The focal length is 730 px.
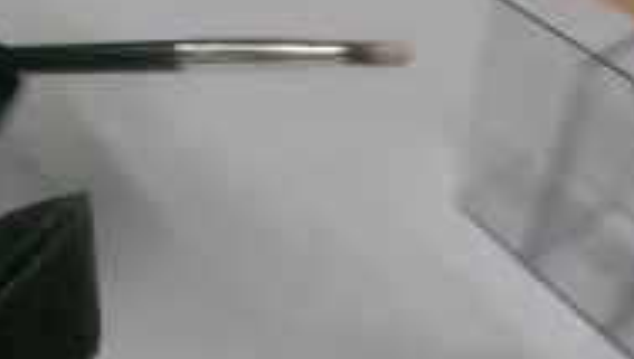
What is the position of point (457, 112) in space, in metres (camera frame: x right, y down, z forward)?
(0.068, -0.032, 0.350)

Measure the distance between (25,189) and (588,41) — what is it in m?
0.239

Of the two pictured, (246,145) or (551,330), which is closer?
(551,330)

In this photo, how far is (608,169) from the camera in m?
0.225

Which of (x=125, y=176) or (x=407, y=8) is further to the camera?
(x=407, y=8)

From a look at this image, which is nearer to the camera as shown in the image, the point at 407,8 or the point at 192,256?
the point at 192,256

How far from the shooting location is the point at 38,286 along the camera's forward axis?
77mm

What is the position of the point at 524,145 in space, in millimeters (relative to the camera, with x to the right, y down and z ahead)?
(73, -12, 255)

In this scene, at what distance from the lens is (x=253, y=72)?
37.5 cm

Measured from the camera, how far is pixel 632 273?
23.6 cm

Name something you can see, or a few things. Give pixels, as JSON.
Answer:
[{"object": "clear organizer", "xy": [632, 216]}]

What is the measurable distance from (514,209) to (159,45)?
0.526 feet

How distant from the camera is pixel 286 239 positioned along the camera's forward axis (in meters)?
0.295

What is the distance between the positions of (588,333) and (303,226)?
11.7 cm

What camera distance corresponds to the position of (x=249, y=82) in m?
0.369

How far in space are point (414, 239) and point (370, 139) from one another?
0.204 ft

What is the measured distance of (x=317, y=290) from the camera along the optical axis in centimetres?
27.7

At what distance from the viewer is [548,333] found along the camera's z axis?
0.857ft
